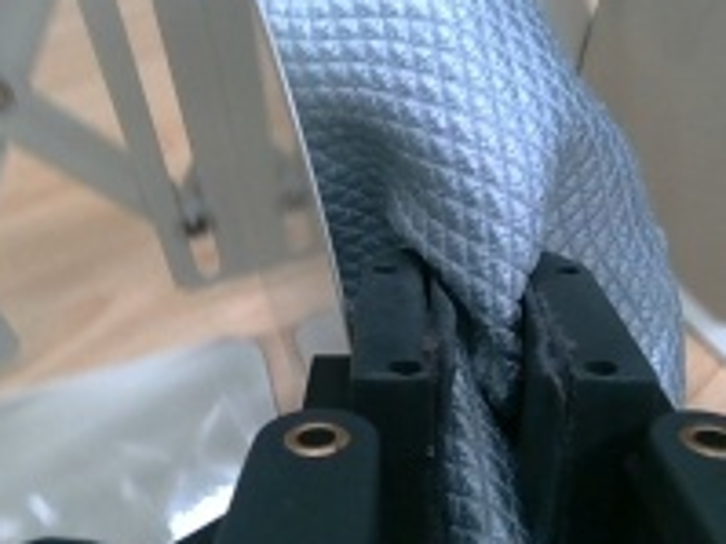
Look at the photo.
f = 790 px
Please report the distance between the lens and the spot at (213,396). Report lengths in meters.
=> The spot at (213,396) sits about 0.232 meters away.
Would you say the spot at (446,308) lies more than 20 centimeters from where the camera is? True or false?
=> false
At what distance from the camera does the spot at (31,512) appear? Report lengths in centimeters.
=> Approximately 21.3 centimeters.
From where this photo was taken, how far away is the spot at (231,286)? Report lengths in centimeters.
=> It's roughly 25.6 centimeters from the lens.
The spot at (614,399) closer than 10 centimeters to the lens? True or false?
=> true
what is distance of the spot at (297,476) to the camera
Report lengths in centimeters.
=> About 6.6 centimeters from the camera.
